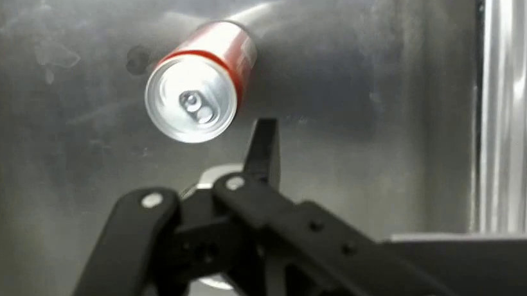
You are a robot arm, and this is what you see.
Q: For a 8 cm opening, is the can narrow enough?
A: yes
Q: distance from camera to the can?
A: 27.2 cm
